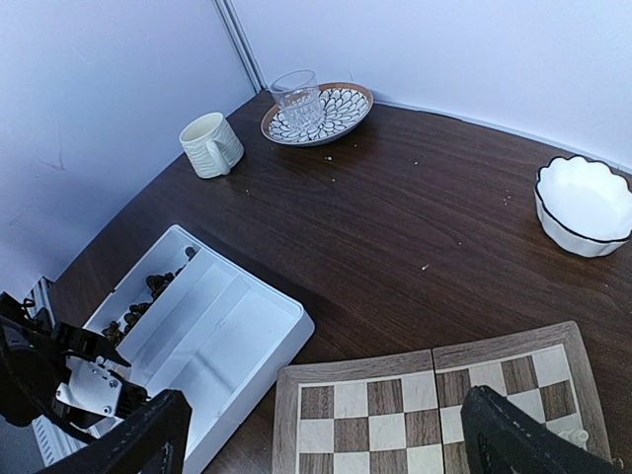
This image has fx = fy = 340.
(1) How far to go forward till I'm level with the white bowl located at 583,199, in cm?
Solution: 25.7 cm.
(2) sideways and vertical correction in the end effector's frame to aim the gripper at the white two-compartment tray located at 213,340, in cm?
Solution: Left by 12.6 cm and down by 17.0 cm.
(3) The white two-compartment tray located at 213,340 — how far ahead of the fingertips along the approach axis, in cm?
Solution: 22.0 cm.
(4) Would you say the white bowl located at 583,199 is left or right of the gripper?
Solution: Right.
